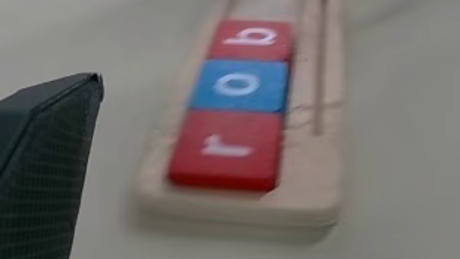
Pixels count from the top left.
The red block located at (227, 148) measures three centimetres across.
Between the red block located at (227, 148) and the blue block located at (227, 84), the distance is three centimetres.
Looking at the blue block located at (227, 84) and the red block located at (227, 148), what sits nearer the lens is the red block.
